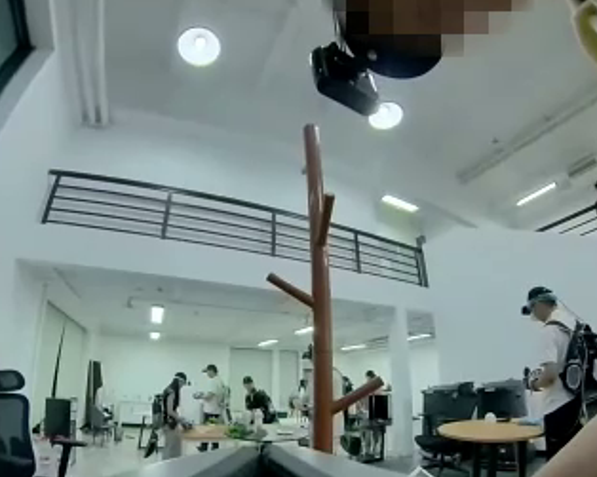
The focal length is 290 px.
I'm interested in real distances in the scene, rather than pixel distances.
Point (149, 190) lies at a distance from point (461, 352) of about 554 cm.
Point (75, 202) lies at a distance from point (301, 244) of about 346 cm.
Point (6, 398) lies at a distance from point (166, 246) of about 264 cm.
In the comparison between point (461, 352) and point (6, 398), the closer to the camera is point (6, 398).
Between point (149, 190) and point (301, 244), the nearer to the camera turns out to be point (149, 190).
